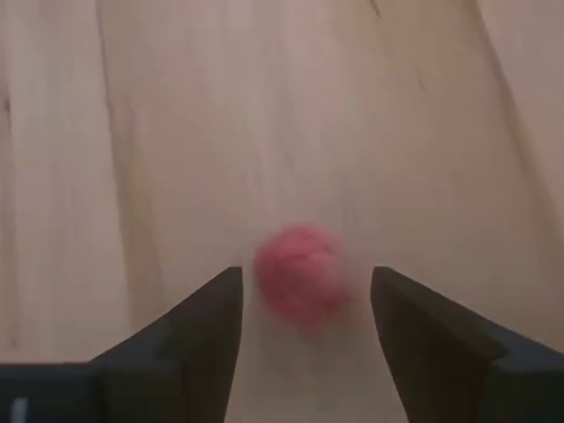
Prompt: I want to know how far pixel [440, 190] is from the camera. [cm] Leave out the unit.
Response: 12.1

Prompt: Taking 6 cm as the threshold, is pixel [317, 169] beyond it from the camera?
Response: Yep

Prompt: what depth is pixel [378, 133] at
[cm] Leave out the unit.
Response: 12.9

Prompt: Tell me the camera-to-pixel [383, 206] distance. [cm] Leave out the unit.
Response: 12.4

